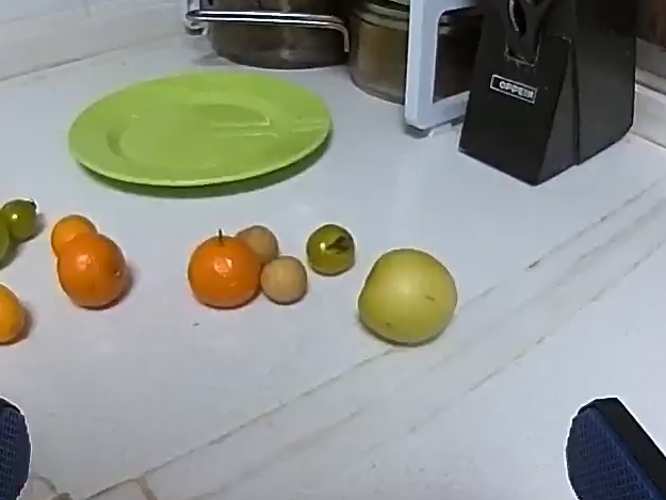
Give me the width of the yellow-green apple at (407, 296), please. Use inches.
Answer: approx. 2.0in
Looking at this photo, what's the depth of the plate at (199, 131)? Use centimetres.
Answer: approx. 56.3cm
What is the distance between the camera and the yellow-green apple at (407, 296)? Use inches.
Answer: approx. 12.8in
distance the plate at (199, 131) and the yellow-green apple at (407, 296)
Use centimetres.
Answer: approx. 29.7cm
